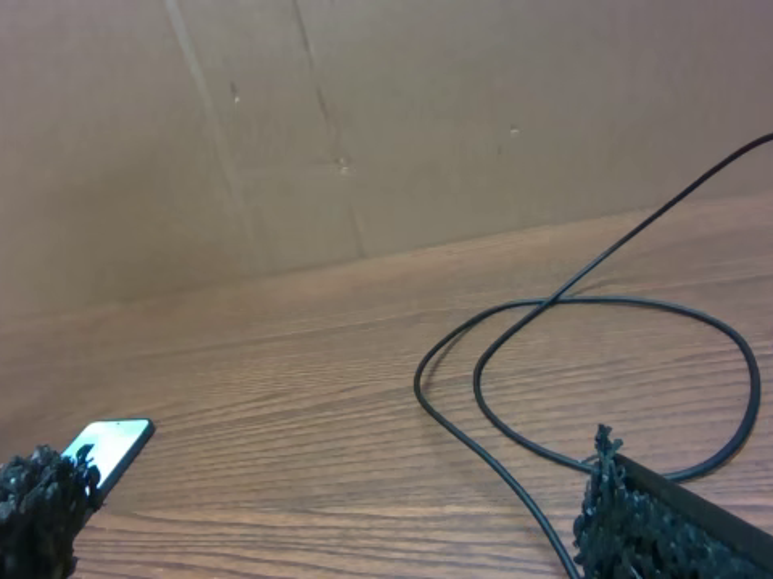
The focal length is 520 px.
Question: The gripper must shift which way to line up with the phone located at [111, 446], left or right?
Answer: left

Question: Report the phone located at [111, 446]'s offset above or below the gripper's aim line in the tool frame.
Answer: 0.231 m down

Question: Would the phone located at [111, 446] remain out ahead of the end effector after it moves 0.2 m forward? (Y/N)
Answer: Y

